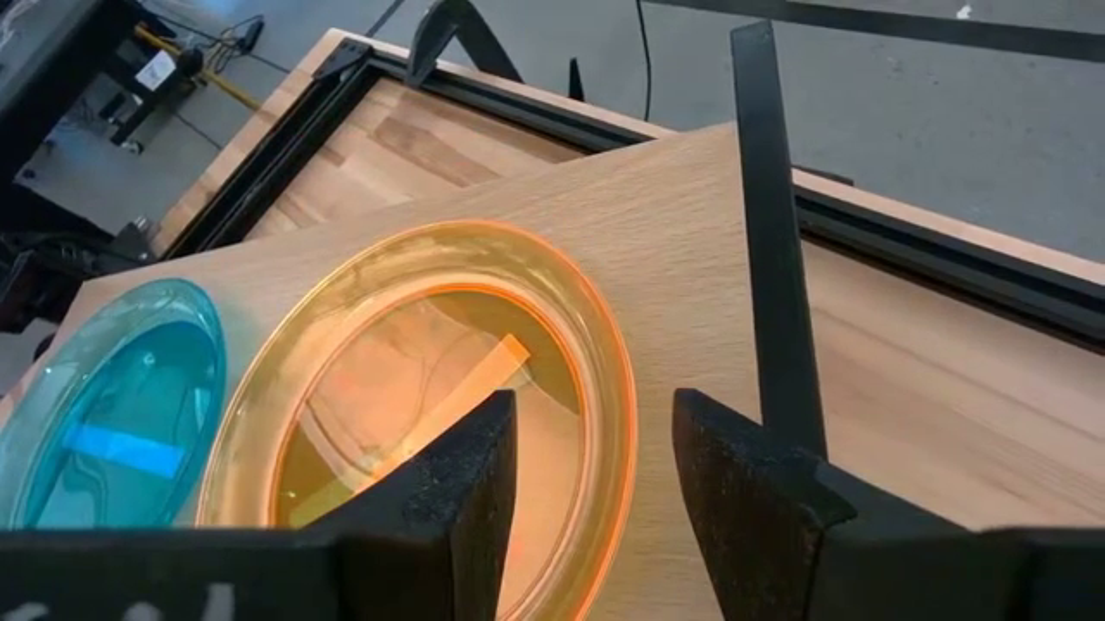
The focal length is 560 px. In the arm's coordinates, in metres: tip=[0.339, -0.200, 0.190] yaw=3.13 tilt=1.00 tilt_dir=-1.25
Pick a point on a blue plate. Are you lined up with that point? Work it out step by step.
Blue plate: pixel (113, 425)
Going straight down, the gripper lands at: (676, 475)
Error right in the image ≈ -0.274 m
Error up in the image ≈ 0.055 m
Image right, in the arm's axes = (cos(yaw), sin(yaw)) = (cos(3.13), sin(3.13)) = (-1.000, 0.012)
Image up, in the arm's axes = (-sin(yaw), cos(yaw)) = (-0.012, -1.000)
Move = error right × image right + error up × image up = -0.274 × (-1.000, 0.012) + 0.055 × (-0.012, -1.000) = (0.273, -0.058) m
New position = tip + move = (0.339, -0.200) + (0.273, -0.058) = (0.612, -0.258) m
Length of the move = √(0.273² + (-0.058)²) = 0.279 m
Lined up (within 0.02 m)? 0.279 ≥ 0.02, so no
